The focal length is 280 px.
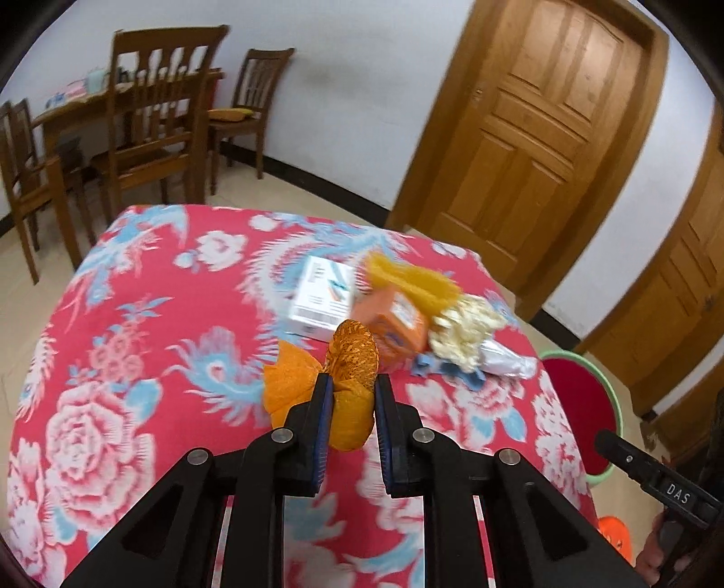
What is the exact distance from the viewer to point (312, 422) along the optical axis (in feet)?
0.268

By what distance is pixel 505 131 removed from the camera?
1.075m

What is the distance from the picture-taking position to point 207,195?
137.9cm

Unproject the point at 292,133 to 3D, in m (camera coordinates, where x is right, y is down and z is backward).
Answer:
(-0.394, -1.107, -1.470)

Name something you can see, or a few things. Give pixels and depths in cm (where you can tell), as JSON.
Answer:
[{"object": "red flowered tablecloth", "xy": [135, 362], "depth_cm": 16.7}, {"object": "dining table", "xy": [90, 107]}, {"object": "crumpled orange net bag", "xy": [353, 353]}, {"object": "white box", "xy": [323, 296], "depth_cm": 24.7}]

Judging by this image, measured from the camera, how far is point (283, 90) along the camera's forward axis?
1310 mm

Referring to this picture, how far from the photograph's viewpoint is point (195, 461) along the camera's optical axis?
0.058 metres

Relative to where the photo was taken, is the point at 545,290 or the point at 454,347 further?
the point at 545,290

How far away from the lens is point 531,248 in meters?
1.328

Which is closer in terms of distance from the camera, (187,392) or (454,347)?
(187,392)

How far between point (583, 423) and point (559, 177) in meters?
1.287

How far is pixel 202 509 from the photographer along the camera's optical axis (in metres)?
0.046

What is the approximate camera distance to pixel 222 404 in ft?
0.573

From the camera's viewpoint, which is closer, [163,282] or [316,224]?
[163,282]

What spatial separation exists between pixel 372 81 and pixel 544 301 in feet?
4.794

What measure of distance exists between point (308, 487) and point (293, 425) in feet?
0.080

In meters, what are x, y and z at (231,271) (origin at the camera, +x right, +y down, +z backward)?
(-0.126, -0.039, -0.264)

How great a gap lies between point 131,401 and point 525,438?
1.126ft
